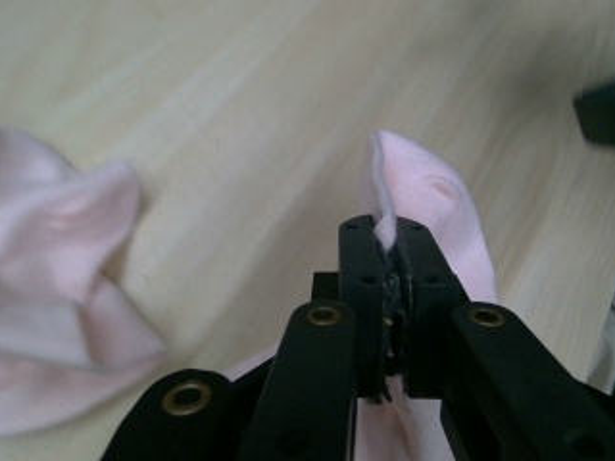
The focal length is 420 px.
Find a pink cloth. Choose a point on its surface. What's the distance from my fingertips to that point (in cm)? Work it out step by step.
Where the fingertips would meet: pixel (379, 258), depth ≈ 11.4 cm
Pink cloth: pixel (49, 342), depth ≈ 10.7 cm
Ahead = object depth - fingertip depth = 10.7 - 11.4 = -0.7 cm
Right of the fingertips ≈ -8.6 cm
Down from the fingertips ≈ 2.2 cm
Distance = √(ahead² + right² + down²) = √((-0.7)² + (-8.6)² + 2.2²) = 8.9 cm
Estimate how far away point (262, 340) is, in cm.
15.0
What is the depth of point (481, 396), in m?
0.061
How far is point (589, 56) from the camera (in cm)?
23.3
